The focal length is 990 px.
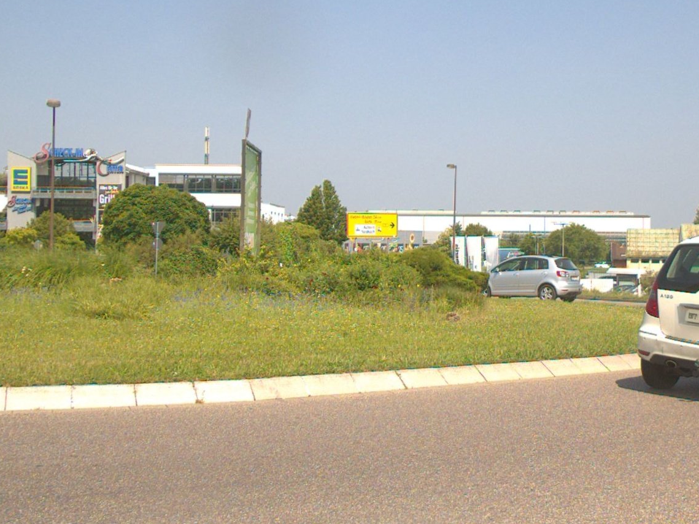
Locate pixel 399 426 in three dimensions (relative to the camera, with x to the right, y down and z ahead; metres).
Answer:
(0.39, 1.21, 7.67)

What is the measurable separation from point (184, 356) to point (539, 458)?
4.54m

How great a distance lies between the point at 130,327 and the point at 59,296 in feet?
6.62

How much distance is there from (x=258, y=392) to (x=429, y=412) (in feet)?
5.42

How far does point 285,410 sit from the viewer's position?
835 cm

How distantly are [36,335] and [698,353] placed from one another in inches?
289

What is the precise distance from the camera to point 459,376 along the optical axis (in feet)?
33.0

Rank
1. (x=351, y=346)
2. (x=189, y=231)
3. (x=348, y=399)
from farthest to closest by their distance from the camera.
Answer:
(x=189, y=231) → (x=351, y=346) → (x=348, y=399)

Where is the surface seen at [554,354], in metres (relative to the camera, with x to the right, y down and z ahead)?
(2.37, 1.02, 11.38)

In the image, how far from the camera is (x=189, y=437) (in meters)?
7.25

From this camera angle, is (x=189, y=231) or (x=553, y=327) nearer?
(x=553, y=327)

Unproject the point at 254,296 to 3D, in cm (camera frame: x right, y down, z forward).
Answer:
(-138, 48, 1463)

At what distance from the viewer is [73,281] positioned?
14798 millimetres

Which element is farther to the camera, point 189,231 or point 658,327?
point 189,231

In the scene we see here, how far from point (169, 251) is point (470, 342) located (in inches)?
1801

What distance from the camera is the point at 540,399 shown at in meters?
9.09

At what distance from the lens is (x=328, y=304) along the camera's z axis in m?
15.1

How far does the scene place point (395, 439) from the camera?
7.33 meters

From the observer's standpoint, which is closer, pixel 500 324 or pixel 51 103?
pixel 500 324

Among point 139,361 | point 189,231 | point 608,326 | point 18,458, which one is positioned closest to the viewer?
point 18,458

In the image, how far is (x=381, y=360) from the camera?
10.3 metres

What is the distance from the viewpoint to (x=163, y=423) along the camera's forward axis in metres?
7.73

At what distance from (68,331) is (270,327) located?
97.9 inches
